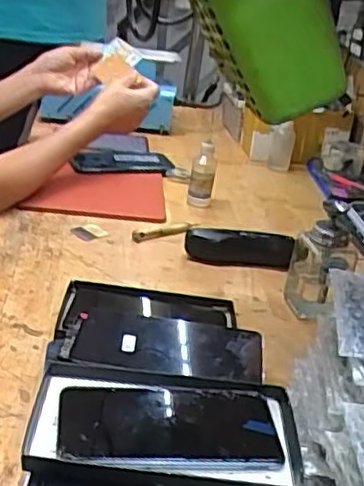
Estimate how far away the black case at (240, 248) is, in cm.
79.5
